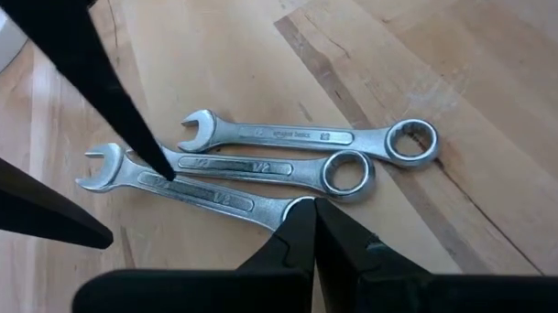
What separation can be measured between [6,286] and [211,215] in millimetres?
113

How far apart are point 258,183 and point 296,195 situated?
1.9 cm

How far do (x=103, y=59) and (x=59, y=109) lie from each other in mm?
140

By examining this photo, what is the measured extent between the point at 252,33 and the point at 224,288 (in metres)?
0.163

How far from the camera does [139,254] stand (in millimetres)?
134

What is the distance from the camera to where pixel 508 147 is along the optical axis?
4.18 inches

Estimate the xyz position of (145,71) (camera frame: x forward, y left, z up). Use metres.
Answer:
(0.186, 0.084, 0.053)

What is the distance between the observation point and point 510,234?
0.095 metres

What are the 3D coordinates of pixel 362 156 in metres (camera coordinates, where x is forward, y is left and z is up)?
(0.118, -0.033, 0.000)

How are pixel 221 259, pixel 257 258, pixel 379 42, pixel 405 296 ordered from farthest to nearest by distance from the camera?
pixel 379 42 → pixel 221 259 → pixel 257 258 → pixel 405 296

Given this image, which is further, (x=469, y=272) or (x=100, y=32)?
(x=100, y=32)

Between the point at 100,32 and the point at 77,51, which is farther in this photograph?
the point at 100,32

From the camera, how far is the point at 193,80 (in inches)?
6.66

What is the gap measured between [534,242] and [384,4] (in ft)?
0.410

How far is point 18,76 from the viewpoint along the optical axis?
0.753 ft

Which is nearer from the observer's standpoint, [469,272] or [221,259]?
[469,272]

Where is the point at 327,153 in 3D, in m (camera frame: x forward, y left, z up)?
(0.127, -0.021, 0.001)

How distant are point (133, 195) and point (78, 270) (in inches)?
1.65

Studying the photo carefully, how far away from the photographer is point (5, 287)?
14.8 cm

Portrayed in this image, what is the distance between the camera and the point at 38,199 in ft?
0.313

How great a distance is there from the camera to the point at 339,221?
82mm

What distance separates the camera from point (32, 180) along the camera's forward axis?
10.6cm

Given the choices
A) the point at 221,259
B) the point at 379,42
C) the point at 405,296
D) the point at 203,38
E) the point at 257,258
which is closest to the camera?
the point at 405,296
